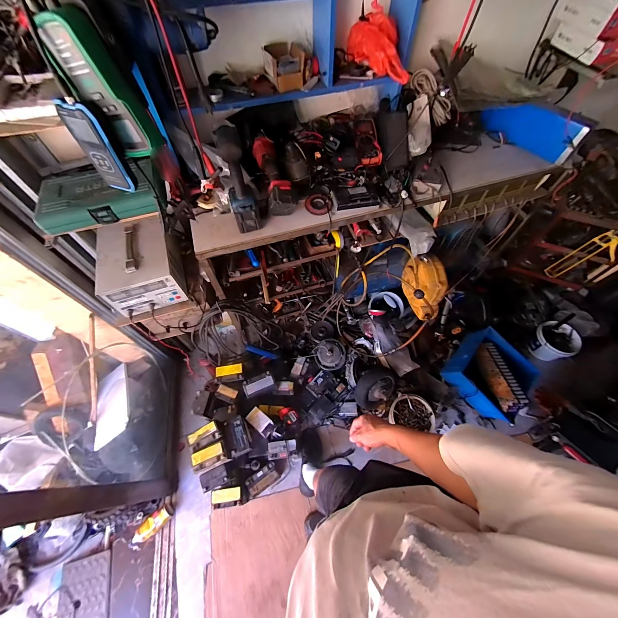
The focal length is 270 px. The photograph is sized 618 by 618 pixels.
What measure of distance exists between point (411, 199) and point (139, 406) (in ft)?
4.85

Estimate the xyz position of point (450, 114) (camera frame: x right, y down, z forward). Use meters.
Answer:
(0.548, -0.751, 1.033)

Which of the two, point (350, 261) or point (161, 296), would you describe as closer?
point (161, 296)

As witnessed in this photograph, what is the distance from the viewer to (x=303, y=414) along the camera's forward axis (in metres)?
1.36

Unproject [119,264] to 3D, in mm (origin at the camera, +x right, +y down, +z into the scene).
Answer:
(-552, -129, 778)

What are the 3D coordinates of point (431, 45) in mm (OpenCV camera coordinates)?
(457, -979, 996)

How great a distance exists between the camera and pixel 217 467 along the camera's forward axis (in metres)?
1.10

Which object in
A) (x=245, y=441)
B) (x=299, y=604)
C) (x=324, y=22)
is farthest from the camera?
(x=245, y=441)

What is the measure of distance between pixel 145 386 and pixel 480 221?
1.75m

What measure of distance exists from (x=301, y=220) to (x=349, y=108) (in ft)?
1.83

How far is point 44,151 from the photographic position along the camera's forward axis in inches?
28.14

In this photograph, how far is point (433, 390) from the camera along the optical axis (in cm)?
141.6

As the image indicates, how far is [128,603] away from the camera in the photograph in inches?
43.63

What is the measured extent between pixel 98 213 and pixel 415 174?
3.109 feet

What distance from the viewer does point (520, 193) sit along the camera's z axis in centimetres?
112.7

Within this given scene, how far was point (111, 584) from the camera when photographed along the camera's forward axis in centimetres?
114.2

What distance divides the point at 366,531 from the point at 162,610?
1343 mm

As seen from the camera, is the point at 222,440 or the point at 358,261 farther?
the point at 358,261

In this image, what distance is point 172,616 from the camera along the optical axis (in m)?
1.08

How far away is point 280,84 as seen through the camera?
84.5 centimetres

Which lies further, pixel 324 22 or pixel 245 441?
pixel 245 441

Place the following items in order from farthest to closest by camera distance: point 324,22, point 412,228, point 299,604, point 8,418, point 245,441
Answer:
point 8,418 > point 245,441 > point 412,228 > point 324,22 > point 299,604

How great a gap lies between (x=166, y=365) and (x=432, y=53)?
1.85 m
